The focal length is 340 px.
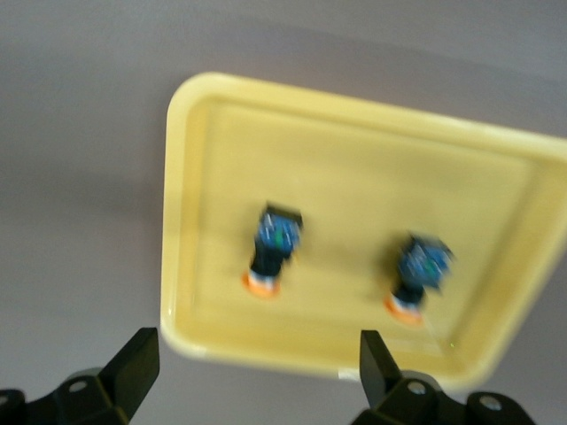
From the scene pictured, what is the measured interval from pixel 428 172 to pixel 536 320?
0.700 ft

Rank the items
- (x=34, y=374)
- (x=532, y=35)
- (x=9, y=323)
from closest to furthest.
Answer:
1. (x=532, y=35)
2. (x=9, y=323)
3. (x=34, y=374)

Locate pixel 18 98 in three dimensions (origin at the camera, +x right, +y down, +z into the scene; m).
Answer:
(-0.214, -0.092, 0.271)

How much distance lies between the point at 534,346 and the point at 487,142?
254 millimetres

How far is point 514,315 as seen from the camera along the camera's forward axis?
0.321m

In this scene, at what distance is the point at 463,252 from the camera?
324mm

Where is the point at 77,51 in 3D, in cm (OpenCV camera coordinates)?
(-15.8, -12.3, 25.7)

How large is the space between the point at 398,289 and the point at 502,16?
0.228 m

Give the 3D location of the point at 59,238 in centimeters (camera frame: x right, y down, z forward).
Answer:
(-21.5, 2.4, 32.3)

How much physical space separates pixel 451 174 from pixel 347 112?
114mm

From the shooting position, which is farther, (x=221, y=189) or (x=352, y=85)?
(x=221, y=189)

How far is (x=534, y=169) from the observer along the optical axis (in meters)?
0.288

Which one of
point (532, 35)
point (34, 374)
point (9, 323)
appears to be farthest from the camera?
point (34, 374)

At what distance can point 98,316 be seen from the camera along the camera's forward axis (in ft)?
1.180

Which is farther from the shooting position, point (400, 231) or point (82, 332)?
point (82, 332)

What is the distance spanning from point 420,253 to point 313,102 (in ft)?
0.514

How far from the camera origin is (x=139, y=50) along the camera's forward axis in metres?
0.257

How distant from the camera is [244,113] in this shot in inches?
10.76

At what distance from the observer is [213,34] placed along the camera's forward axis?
252 millimetres

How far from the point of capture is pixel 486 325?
33.7 centimetres

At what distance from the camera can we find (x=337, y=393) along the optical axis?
0.401 meters

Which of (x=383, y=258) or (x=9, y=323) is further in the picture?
(x=9, y=323)

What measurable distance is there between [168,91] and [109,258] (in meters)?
0.172
